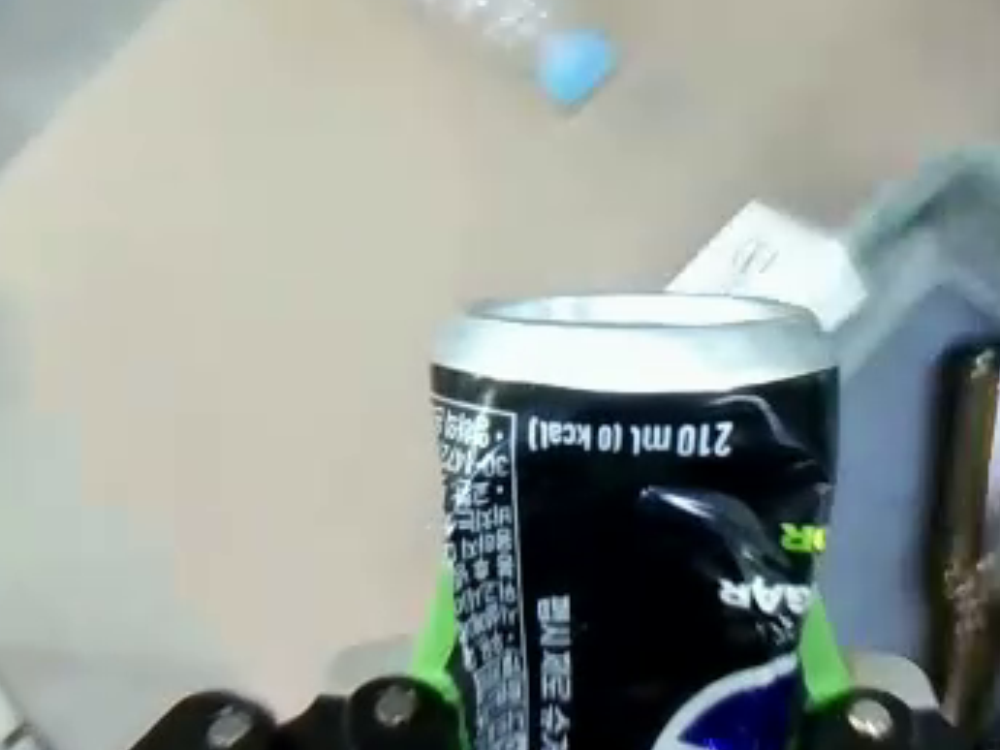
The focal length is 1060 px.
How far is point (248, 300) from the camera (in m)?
0.537
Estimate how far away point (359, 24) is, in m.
0.541
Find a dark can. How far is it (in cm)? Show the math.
Location: (635, 443)
Edge pixels: (454, 617), (803, 617)
Apparent span = 803 − 454 = 349 px
True span ≈ 3.9 cm
Distance from the camera = focal length × true span / apparent span = 1060 × 3.9 / 349 = 11.8 cm
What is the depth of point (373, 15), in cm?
53.9
